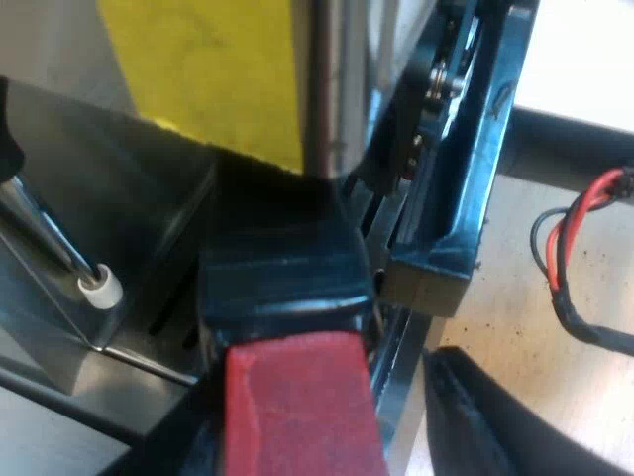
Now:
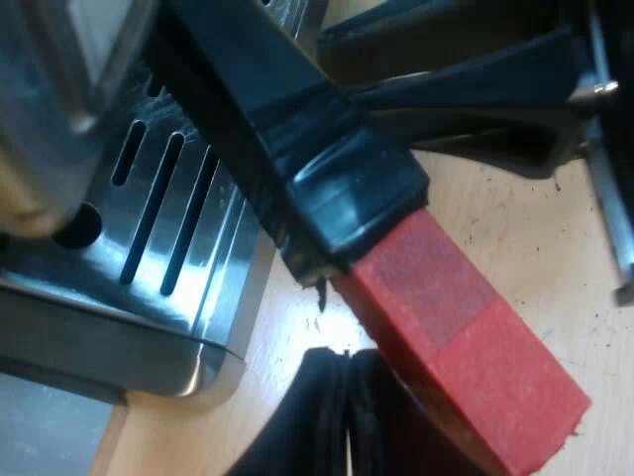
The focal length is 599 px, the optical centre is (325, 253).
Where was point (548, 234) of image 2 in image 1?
out of view
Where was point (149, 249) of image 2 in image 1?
hidden
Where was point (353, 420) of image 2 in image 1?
on the gripper
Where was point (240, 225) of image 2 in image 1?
[404, 341]
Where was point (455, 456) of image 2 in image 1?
on the gripper
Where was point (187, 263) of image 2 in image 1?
hidden
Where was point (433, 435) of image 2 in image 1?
on the gripper
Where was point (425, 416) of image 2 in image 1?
on the gripper
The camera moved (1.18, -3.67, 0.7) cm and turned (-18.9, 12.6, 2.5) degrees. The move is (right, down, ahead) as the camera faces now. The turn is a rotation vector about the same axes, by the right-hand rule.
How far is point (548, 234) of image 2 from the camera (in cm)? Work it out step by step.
Same point in image 1: out of view, so can't triangulate
Depth ≈ 33.7 cm
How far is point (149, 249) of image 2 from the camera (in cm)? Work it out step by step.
Same point in image 1: hidden, so can't triangulate
Depth ≈ 23.6 cm
